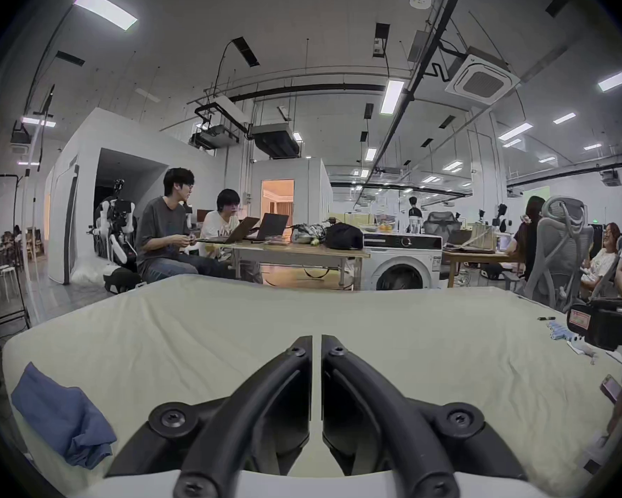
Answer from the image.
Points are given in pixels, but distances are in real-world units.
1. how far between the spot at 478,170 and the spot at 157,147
about 9.0m
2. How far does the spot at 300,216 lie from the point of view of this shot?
about 6.3m
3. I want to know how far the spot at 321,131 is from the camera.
about 7.1m
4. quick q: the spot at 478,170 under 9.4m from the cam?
yes
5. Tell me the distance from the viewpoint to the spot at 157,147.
about 3.3m
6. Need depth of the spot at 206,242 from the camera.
about 1.1m
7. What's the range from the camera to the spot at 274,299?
about 0.8m
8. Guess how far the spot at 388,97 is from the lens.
about 2.9m
